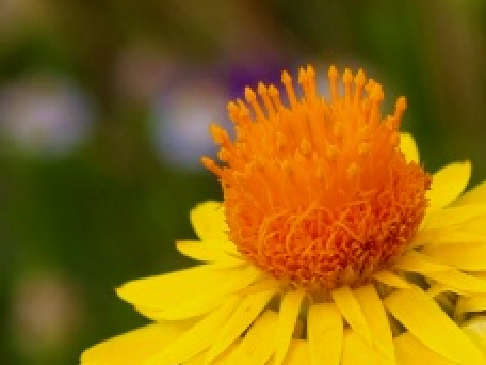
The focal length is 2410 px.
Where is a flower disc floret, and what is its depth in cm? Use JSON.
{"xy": [318, 182], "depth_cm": 20.1}
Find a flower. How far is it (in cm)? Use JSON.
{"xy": [350, 312], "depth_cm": 19.6}
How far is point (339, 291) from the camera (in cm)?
20.0
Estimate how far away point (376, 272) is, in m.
0.201
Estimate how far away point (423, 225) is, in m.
0.206
